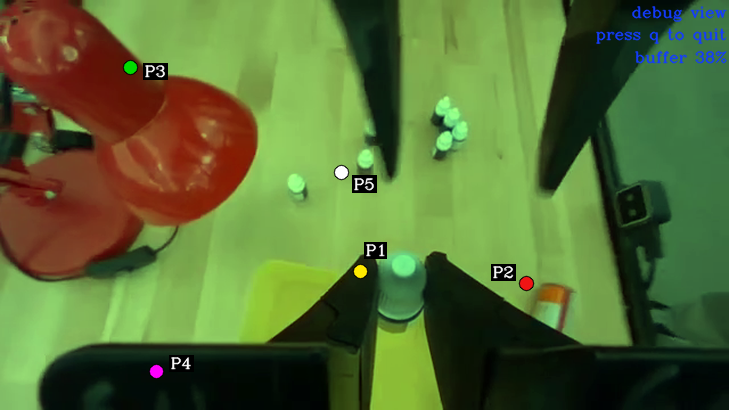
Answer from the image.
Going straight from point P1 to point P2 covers 14.9 inches.
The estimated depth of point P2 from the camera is 16.4 inches.
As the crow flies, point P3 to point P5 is 10.4 inches.
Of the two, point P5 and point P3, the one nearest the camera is point P3.
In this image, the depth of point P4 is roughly 1.4 inches.
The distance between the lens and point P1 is 3.6 inches.
